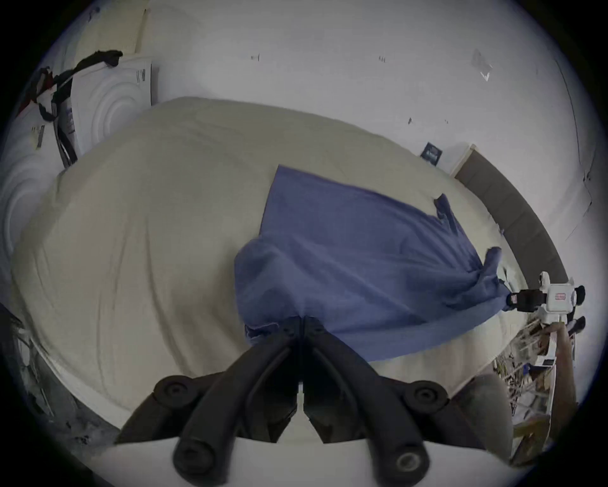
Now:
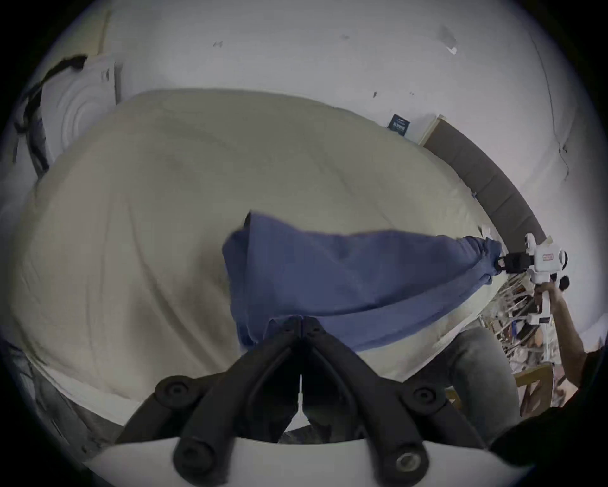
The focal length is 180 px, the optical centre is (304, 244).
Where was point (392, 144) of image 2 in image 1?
[422, 172]
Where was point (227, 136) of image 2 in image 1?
[257, 161]
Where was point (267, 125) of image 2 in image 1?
[299, 151]
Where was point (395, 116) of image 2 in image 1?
[429, 144]
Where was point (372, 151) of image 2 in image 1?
[404, 184]
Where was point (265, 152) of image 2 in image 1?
[294, 183]
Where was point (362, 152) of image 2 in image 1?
[394, 186]
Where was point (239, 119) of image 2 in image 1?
[271, 141]
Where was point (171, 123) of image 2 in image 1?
[201, 138]
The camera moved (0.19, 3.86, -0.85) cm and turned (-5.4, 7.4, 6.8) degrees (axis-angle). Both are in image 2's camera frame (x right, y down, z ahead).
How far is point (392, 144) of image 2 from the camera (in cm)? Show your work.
Same point in image 1: (422, 172)
Lens distortion: too large to triangulate
Estimated depth ≈ 68.3 cm
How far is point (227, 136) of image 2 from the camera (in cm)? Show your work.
Same point in image 1: (257, 161)
Lens distortion: too large to triangulate
Estimated depth ≈ 29.9 cm
